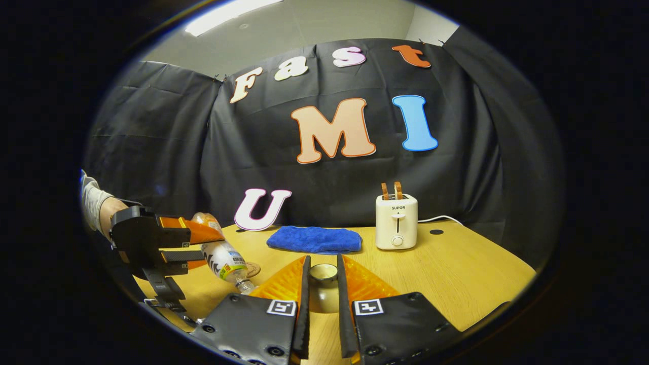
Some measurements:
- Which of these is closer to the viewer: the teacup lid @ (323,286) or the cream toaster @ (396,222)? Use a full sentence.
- Looking at the teacup lid @ (323,286) and the cream toaster @ (396,222), the camera sits closer to the teacup lid.
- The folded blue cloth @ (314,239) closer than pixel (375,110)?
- yep
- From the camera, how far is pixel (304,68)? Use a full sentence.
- The camera is separated from pixel (304,68) by 78.8 centimeters.
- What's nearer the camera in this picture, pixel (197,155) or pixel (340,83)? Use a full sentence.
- Comparing pixel (197,155) with pixel (340,83), the nearer to the camera is pixel (340,83).
